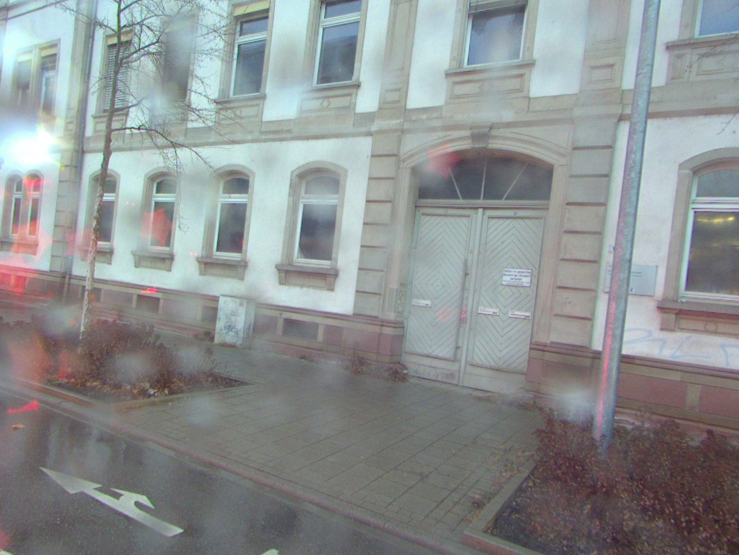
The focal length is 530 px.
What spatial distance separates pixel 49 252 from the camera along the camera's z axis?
1503cm

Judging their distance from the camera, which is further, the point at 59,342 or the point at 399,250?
the point at 399,250

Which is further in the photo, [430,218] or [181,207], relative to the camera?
[181,207]

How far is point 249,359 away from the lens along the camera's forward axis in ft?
33.1

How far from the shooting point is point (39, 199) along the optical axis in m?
15.7

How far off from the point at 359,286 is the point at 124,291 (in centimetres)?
708

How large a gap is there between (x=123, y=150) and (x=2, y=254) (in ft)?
20.6

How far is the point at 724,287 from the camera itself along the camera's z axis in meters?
7.84

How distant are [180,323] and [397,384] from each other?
614 cm

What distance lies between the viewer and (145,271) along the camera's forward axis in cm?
1326

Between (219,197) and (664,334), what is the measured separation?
9421mm

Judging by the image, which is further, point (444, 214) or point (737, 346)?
point (444, 214)

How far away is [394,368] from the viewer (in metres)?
9.55

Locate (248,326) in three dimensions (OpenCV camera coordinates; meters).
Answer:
(-2.61, 1.02, 11.12)

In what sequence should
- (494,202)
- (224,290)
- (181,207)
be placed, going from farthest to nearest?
(181,207)
(224,290)
(494,202)

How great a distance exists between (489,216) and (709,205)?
322 centimetres

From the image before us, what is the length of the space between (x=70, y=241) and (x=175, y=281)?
4.47 meters

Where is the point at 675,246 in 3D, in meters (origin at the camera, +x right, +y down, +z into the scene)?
(4.37, -0.42, 7.93)

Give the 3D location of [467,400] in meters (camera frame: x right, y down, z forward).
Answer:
(1.60, 1.96, 8.73)

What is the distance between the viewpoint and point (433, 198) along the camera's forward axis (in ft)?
33.4

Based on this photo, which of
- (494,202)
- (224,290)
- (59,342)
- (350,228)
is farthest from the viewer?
(224,290)

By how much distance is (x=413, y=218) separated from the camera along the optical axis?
10342 mm

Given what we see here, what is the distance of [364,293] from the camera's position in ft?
33.2
